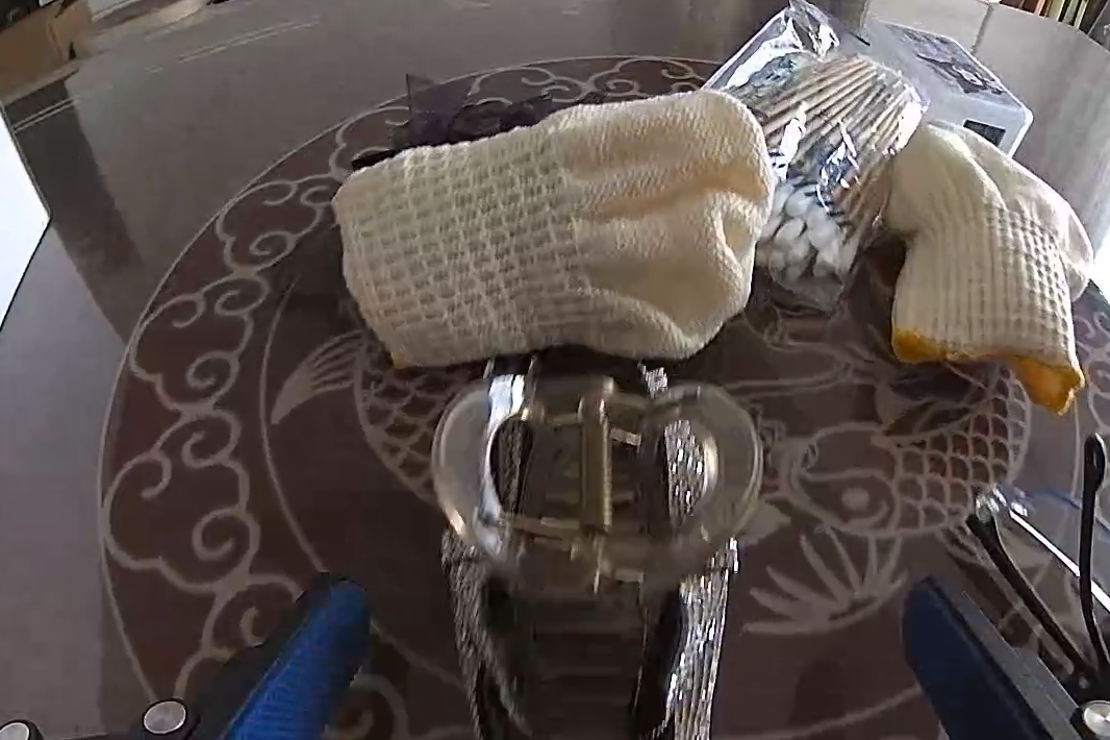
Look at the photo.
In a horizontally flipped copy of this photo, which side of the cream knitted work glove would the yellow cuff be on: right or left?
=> left
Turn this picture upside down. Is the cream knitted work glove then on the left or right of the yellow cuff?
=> right
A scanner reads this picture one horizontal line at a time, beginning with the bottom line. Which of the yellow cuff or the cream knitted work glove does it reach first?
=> the yellow cuff
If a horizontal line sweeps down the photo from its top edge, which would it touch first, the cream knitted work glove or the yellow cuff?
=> the cream knitted work glove
